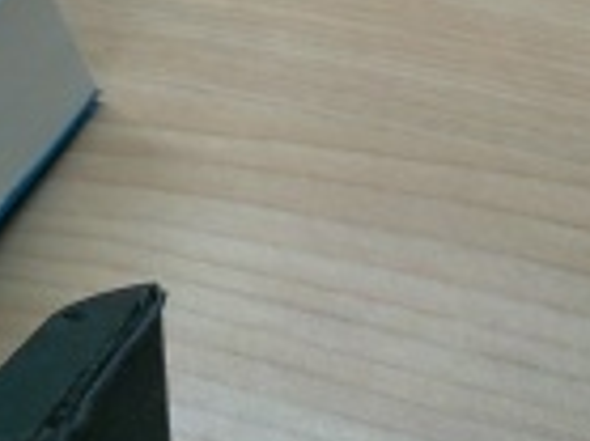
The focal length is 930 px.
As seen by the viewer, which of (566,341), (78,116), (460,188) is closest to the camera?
(566,341)

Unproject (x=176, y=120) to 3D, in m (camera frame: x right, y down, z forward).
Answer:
(-0.023, -0.020, 0.190)

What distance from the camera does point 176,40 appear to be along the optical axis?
0.204 m

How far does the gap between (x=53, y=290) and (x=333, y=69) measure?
7.0 cm

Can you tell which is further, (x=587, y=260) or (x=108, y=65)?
(x=108, y=65)

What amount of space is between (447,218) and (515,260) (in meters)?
0.015

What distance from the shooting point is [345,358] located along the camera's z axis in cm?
15.2

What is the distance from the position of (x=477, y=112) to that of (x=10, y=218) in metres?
0.092

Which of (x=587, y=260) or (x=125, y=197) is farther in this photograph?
(x=125, y=197)

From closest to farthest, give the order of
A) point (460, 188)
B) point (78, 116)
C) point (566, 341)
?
point (566, 341), point (460, 188), point (78, 116)

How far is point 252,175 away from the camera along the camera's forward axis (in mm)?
178

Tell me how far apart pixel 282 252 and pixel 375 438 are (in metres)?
0.040

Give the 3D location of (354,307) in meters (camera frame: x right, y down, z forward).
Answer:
(0.010, 0.015, 0.157)

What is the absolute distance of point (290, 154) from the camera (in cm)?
17.9

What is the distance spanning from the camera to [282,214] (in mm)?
172

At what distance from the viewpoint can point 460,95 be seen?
0.593 feet

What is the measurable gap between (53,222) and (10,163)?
0.045 ft

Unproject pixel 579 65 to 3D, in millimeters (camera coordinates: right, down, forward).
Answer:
(56, -31, 180)

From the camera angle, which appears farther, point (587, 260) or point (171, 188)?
point (171, 188)

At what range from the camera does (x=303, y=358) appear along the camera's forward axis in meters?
0.153

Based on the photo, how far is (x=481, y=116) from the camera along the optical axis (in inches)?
6.95

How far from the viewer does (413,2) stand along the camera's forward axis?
0.650ft

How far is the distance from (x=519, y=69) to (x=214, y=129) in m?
0.062
